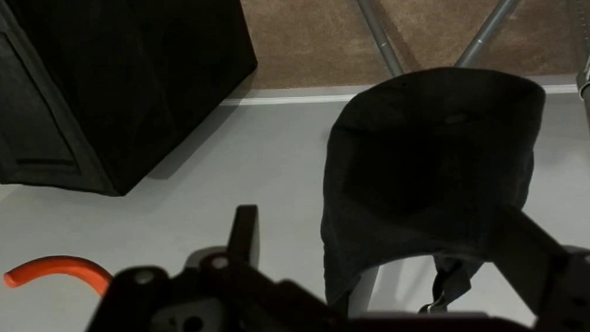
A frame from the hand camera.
The Euclidean distance from the surface at (x=279, y=15) to the surface at (x=304, y=76) measures 8.4 in.
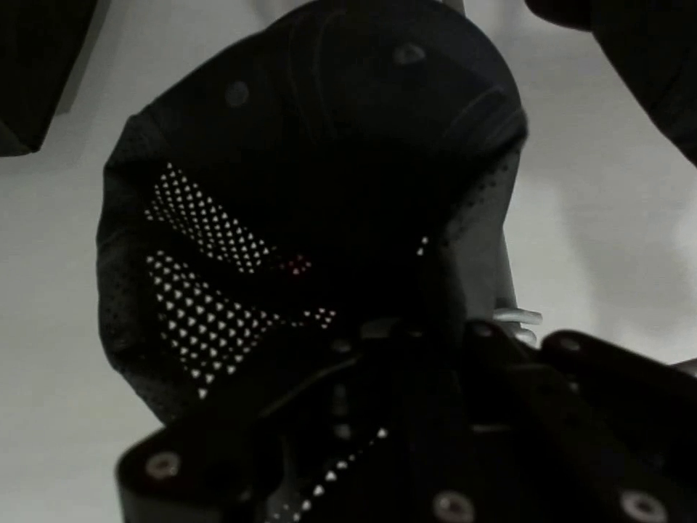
The Euclidean distance from the surface at (x=587, y=433) to the surface at (x=581, y=245) measures 26.6 in.
